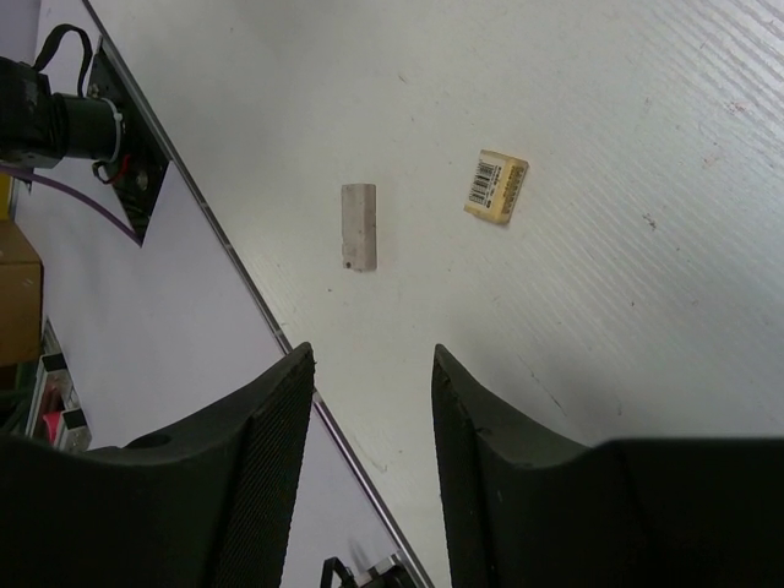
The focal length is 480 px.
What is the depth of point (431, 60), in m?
0.27
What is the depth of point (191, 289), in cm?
47.2
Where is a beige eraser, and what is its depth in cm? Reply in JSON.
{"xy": [358, 196], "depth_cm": 30.1}
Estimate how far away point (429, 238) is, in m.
0.28
